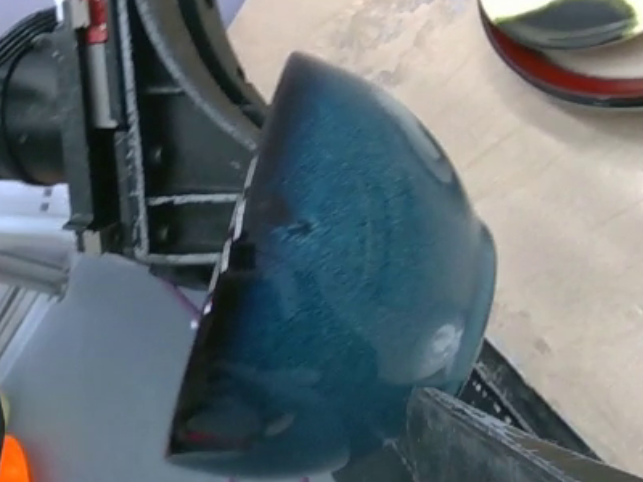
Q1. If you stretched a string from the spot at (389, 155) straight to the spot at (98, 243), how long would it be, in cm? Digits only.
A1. 12.1

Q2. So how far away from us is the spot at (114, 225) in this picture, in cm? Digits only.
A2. 24.6

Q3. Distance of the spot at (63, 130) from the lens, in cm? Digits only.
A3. 23.4

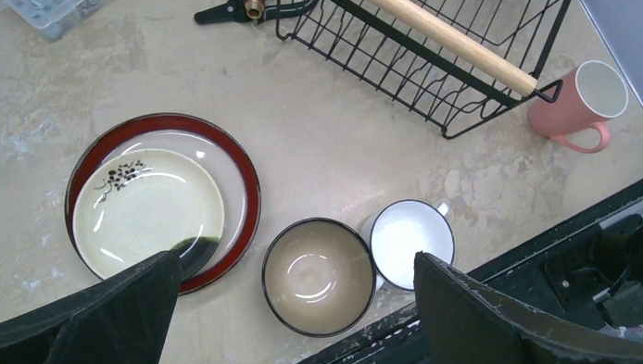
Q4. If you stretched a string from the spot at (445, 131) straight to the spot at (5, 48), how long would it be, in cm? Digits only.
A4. 56.9

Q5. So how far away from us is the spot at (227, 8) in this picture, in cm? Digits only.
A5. 53.7

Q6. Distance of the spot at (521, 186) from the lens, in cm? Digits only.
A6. 58.4

